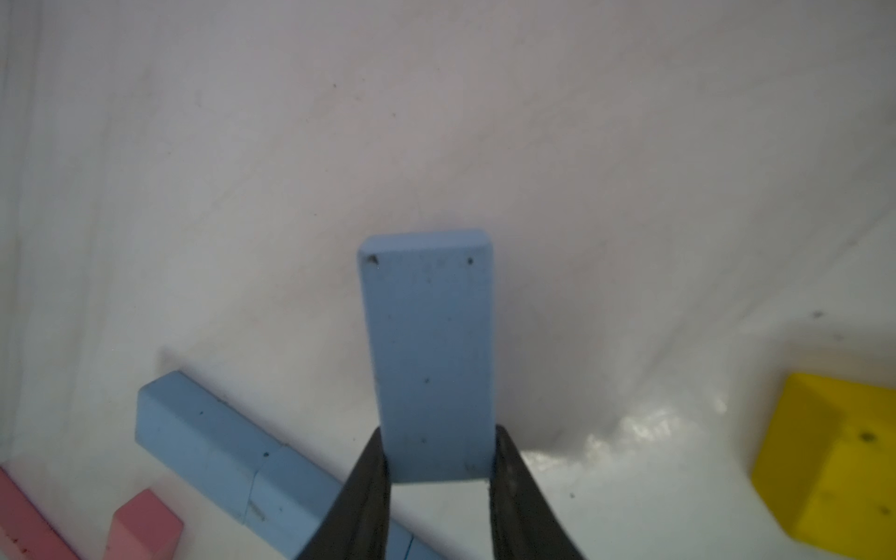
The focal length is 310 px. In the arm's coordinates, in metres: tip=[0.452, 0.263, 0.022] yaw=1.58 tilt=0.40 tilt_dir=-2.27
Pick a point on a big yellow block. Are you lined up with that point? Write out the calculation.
Big yellow block: at (794, 471)
Spot straight below the gripper: (439, 447)
Gap right in the image ≈ 0.080 m
Gap up in the image ≈ 0.016 m (measured parallel to the ground, though from here the point appears below the landing spot)
Image right, in the arm's axes = (cos(yaw), sin(yaw)) = (cos(1.58), sin(1.58)) = (-0.009, 1.000)
Image up, in the arm's axes = (-sin(yaw), cos(yaw)) = (-1.000, -0.009)
Move = gap right × image right + gap up × image up = 0.080 × (-0.009, 1.000) + 0.016 × (-1.000, -0.009) = (-0.017, 0.080) m
Goal = tip + move = (0.452, 0.263) + (-0.017, 0.080) = (0.435, 0.343) m
Length of the move = √((-0.017)² + 0.080²) = 0.082 m
Lined up (within 0.02 m)? 0.082 ≥ 0.02, so no
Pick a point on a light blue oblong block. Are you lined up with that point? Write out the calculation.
Light blue oblong block: at (449, 456)
Spot straight below the gripper: (439, 447)
Gap right in the image ≈ 0.007 m
Gap up in the image ≈ 0.010 m (measured parallel to the ground, though from here the point appears below the landing spot)
Image right, in the arm's axes = (cos(yaw), sin(yaw)) = (cos(1.58), sin(1.58)) = (-0.009, 1.000)
Image up, in the arm's axes = (-sin(yaw), cos(yaw)) = (-1.000, -0.009)
Move = gap right × image right + gap up × image up = 0.007 × (-0.009, 1.000) + 0.010 × (-1.000, -0.009) = (-0.010, 0.007) m
Goal = tip + move = (0.452, 0.263) + (-0.010, 0.007) = (0.442, 0.270) m
Length of the move = √((-0.010)² + 0.007²) = 0.012 m
Lined up (within 0.02 m)? 0.012 < 0.02, so yes
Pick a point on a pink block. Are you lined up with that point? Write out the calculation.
Pink block: at (144, 531)
Spot straight below the gripper: (439, 447)
Gap right in the image ≈ -0.146 m
Gap up in the image ≈ -0.078 m
Image right, in the arm's axes = (cos(yaw), sin(yaw)) = (cos(1.58), sin(1.58)) = (-0.009, 1.000)
Image up, in the arm's axes = (-sin(yaw), cos(yaw)) = (-1.000, -0.009)
Move = gap right × image right + gap up × image up = -0.146 × (-0.009, 1.000) + (-0.078) × (-1.000, -0.009) = (0.079, -0.145) m
Goal = tip + move = (0.452, 0.263) + (0.079, -0.145) = (0.531, 0.118) m
Length of the move = √(0.079² + (-0.145)²) = 0.165 m
Lined up (within 0.02 m)? 0.165 ≥ 0.02, so no
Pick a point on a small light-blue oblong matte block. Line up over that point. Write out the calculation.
Small light-blue oblong matte block: at (194, 432)
Spot straight below the gripper: (439, 447)
Gap right in the image ≈ -0.093 m
Gap up in the image ≈ -0.012 m (measured parallel to the ground, though from here the point appears above the landing spot)
Image right, in the arm's axes = (cos(yaw), sin(yaw)) = (cos(1.58), sin(1.58)) = (-0.009, 1.000)
Image up, in the arm's axes = (-sin(yaw), cos(yaw)) = (-1.000, -0.009)
Move = gap right × image right + gap up × image up = -0.093 × (-0.009, 1.000) + (-0.012) × (-1.000, -0.009) = (0.013, -0.093) m
Goal = tip + move = (0.452, 0.263) + (0.013, -0.093) = (0.465, 0.170) m
Length of the move = √(0.013² + (-0.093)²) = 0.094 m
Already lined up (within 0.02 m)? 0.094 ≥ 0.02, so no
